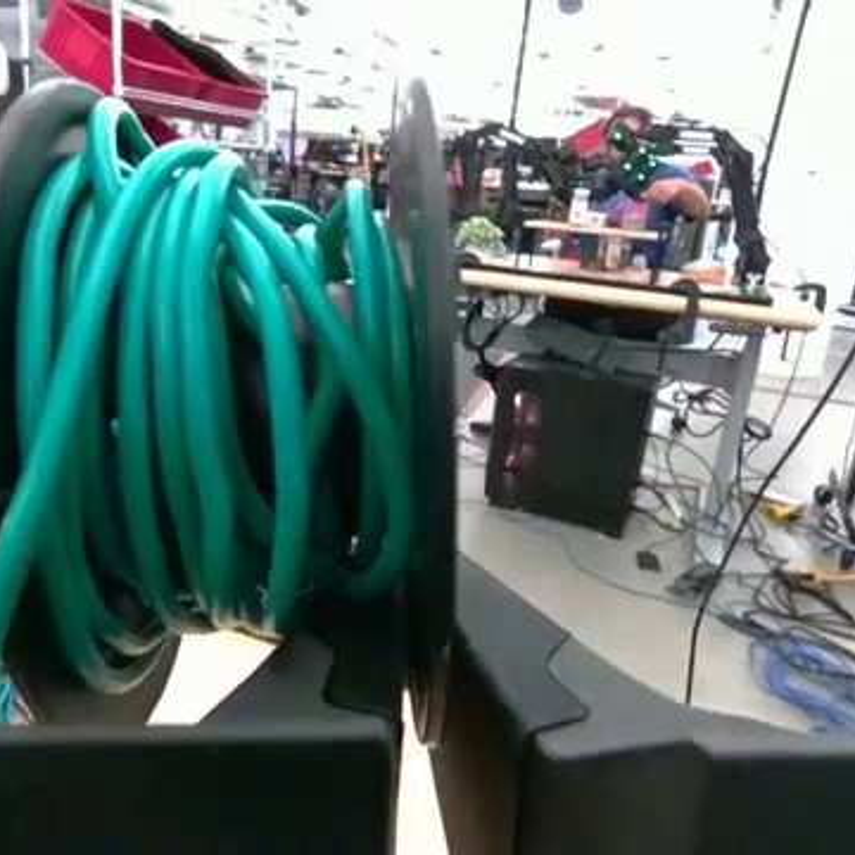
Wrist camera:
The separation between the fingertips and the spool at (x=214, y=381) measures 46 mm.
